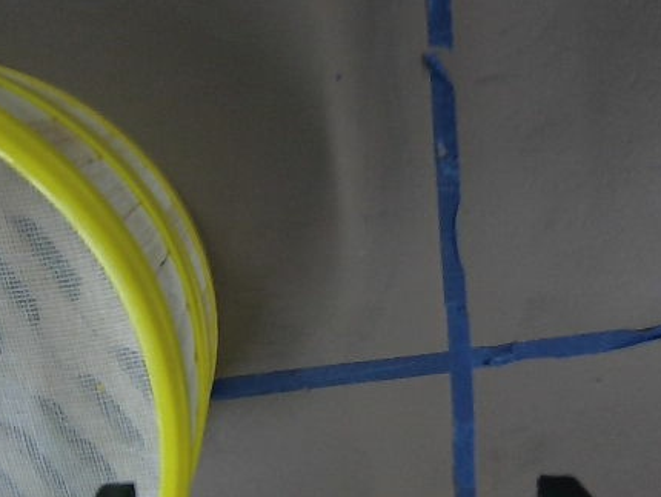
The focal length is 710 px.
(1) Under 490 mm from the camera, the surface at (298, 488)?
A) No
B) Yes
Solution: B)
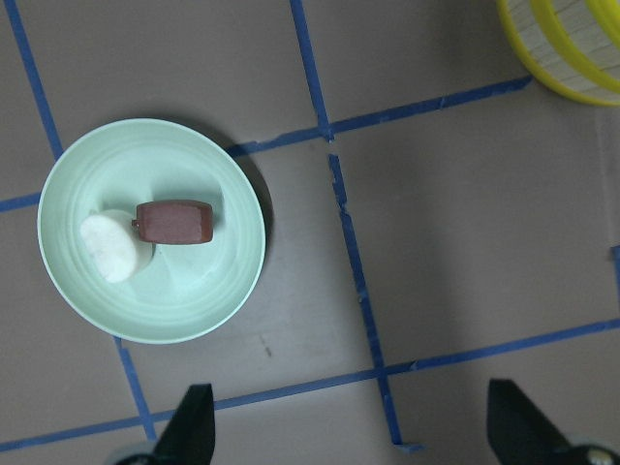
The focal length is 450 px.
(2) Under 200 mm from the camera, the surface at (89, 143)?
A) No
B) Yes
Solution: A)
